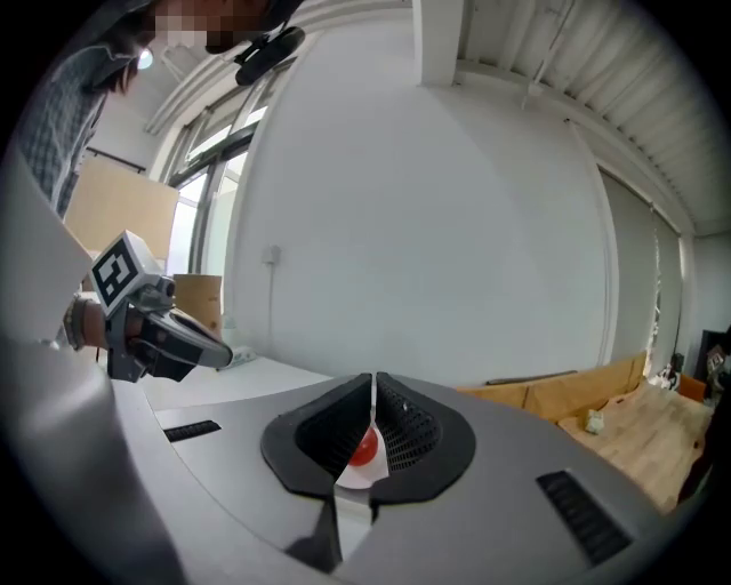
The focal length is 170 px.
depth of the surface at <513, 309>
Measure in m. About 0.630 meters.
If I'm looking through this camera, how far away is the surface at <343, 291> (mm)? About 745 millimeters.
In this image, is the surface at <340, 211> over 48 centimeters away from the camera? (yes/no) Yes.
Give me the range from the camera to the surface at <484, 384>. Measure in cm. About 64.5 centimeters.
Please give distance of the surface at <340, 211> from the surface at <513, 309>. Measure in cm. About 88.3 centimeters.
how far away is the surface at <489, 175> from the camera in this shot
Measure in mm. About 626 millimeters.
